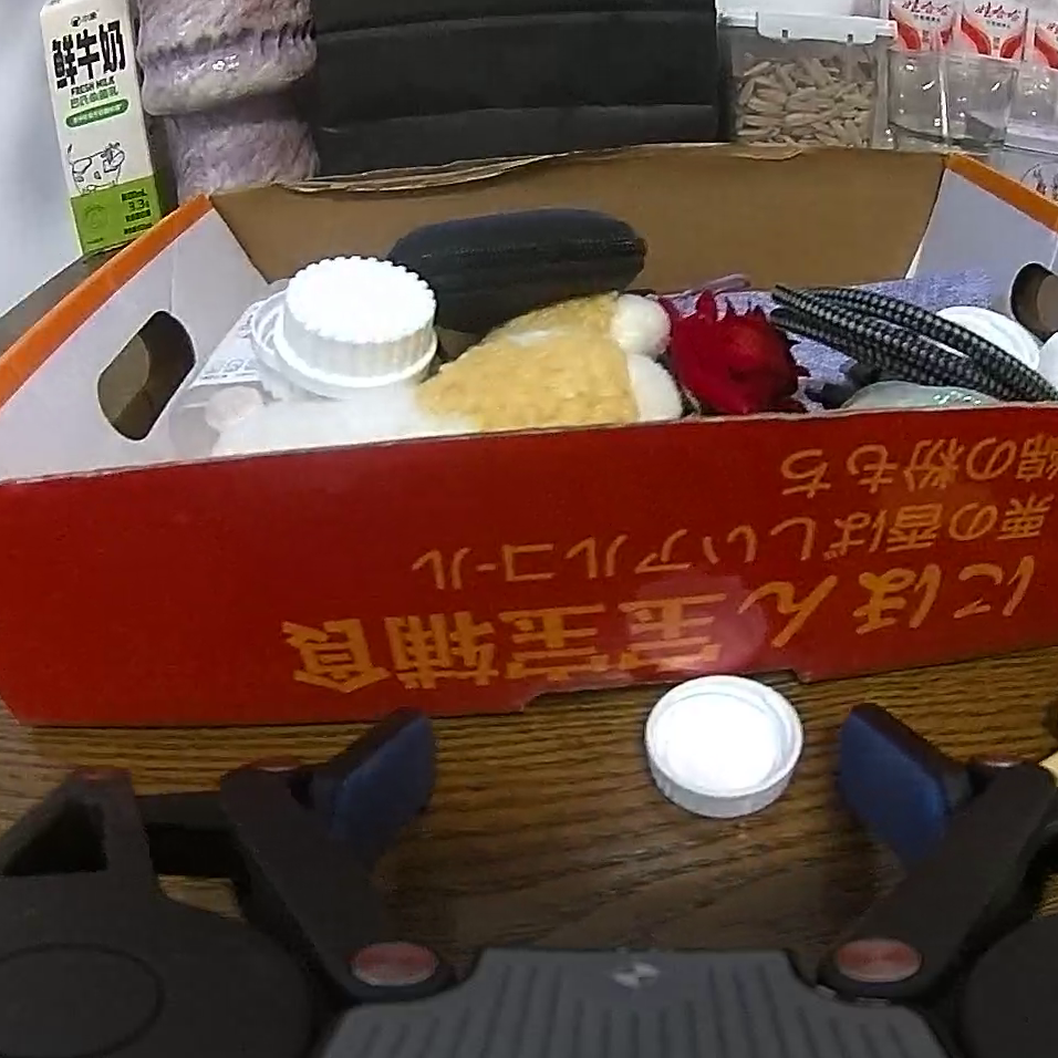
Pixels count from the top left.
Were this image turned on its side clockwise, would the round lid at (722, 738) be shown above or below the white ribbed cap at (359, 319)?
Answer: Below
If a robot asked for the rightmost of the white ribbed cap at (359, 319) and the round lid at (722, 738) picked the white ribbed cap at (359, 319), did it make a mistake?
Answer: Yes
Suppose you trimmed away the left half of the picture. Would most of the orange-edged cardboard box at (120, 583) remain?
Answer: No
